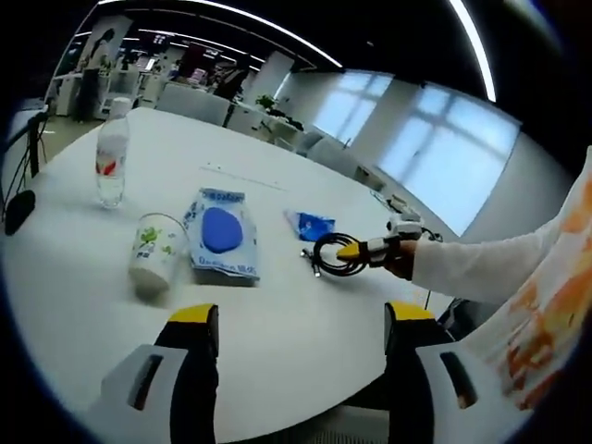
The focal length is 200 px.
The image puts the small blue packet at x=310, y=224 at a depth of 495 millimeters.
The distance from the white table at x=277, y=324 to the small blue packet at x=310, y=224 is 292 millimeters.
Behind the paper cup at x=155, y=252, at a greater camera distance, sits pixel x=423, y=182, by 1994 millimeters.
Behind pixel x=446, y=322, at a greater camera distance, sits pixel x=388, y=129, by 1857 millimeters.
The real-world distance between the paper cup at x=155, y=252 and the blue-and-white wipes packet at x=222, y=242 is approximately 133 millimeters.
